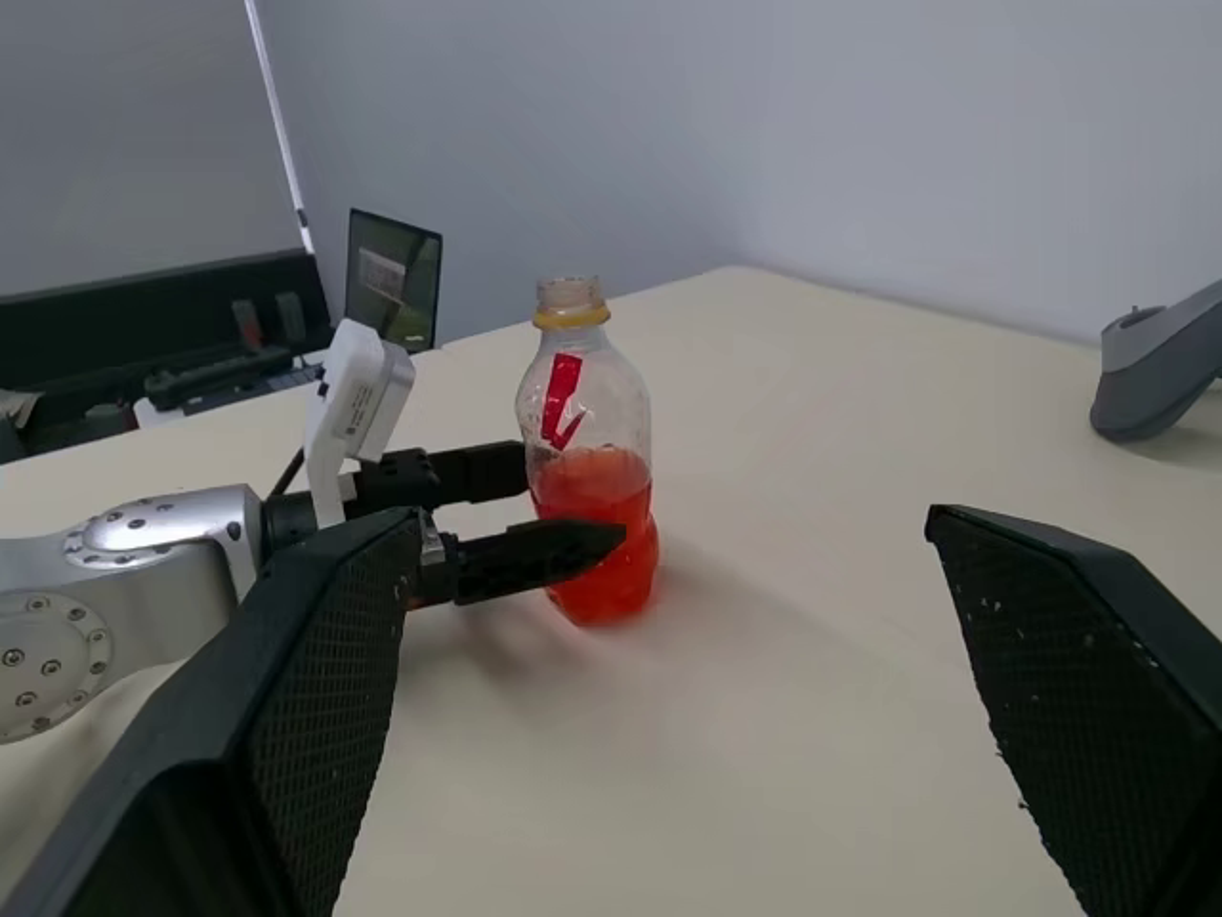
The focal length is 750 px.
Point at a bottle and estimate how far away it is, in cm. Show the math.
Pixel: (583, 459)
Edges: (575, 278), (596, 625)
Apparent span = sqrt((596 - 575)^2 + (625 - 278)^2) = 348 px
Physical span ≈ 15.5 cm
Depth = focal length * physical span / apparent span = 750 * 15.5 / 348 = 33.4 cm
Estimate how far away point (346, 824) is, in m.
0.07
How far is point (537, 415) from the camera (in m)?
0.30
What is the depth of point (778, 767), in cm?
27.3
